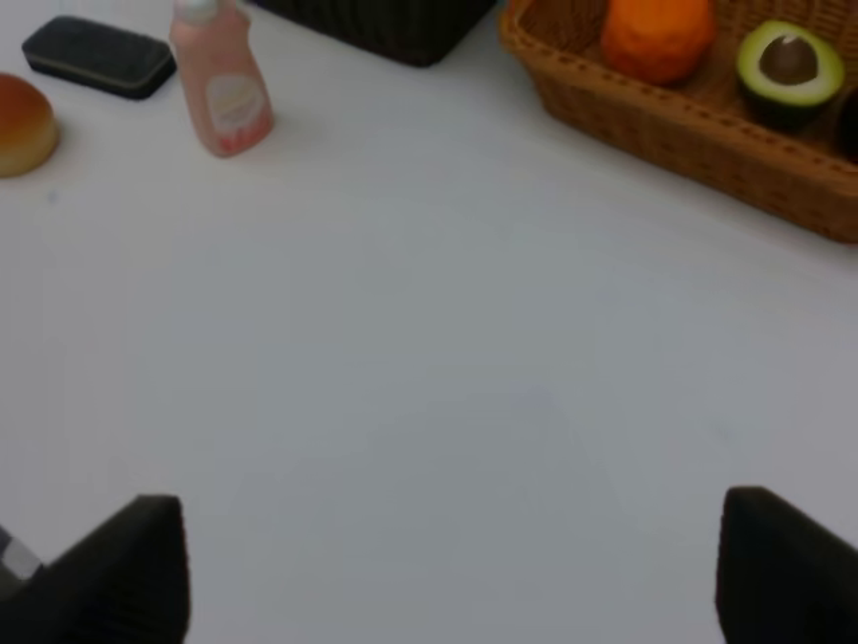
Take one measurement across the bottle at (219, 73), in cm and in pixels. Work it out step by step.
Real span ~ 4.9 cm
Endpoints: (183, 83), (256, 64)
Span in pixels = sqrt((256 - 183)**2 + (83 - 64)**2) = 75 px
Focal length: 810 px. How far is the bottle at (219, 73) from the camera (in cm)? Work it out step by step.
Distance from the camera = focal length * real span / span in pixels = 810 * 4.9 / 75 = 52.9 cm
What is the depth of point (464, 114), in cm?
56.9
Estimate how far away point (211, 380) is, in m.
0.44
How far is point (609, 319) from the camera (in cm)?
45.7
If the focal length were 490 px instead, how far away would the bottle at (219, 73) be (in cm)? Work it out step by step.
Distance from the camera = focal length * real span / span in pixels = 490 * 4.9 / 75 = 32.0 cm
